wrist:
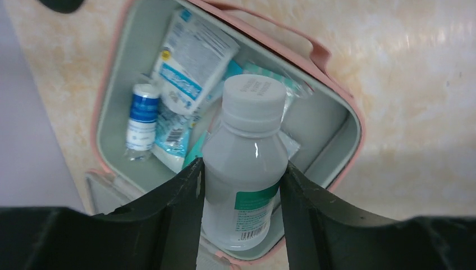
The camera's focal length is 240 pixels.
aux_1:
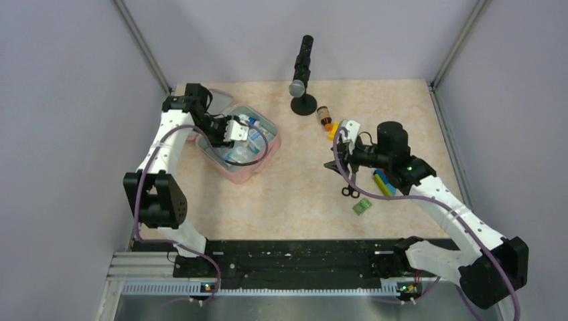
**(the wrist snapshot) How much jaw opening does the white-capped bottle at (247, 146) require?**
4.2 cm

